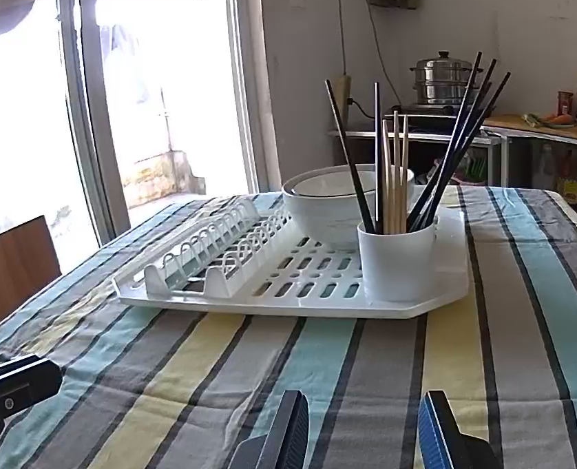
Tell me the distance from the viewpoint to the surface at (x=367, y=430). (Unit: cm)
23.6 centimetres.
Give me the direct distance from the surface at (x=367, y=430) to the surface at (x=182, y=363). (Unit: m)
0.170 metres.
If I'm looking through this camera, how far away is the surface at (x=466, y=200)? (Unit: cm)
62.9 centimetres.
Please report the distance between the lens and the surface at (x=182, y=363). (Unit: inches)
13.2 inches.
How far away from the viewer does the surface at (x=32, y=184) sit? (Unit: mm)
1209 millimetres.
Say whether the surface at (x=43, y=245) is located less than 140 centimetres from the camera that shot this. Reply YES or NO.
YES.
